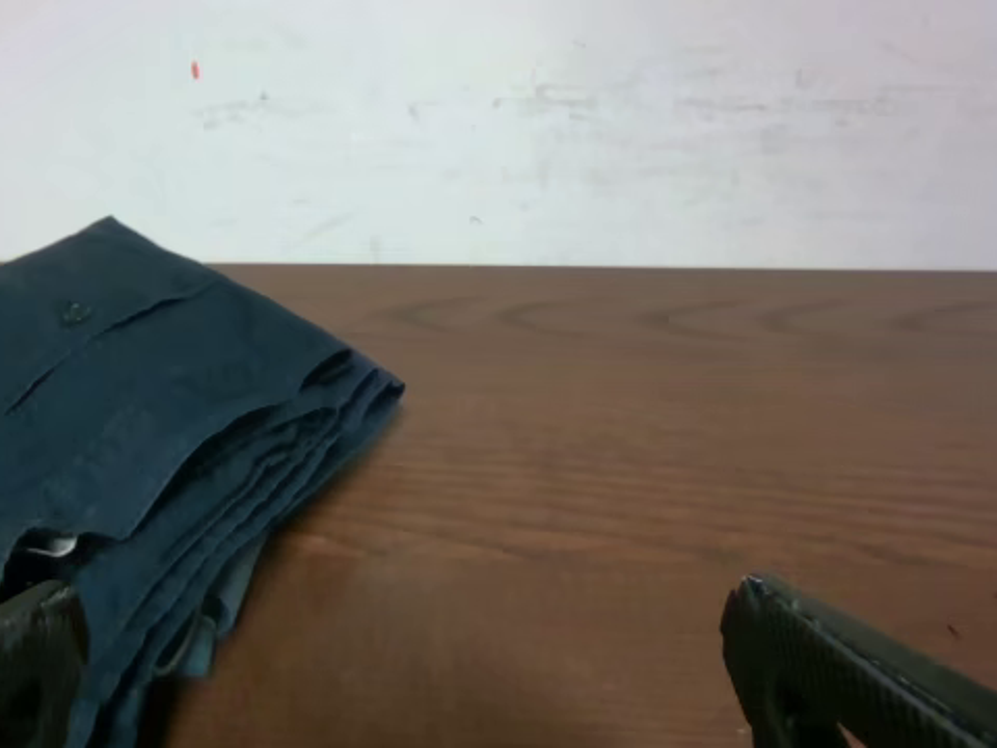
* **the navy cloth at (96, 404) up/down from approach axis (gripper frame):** 2.6 in down
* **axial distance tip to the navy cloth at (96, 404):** 7.1 in
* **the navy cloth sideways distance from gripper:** 5.2 in to the left
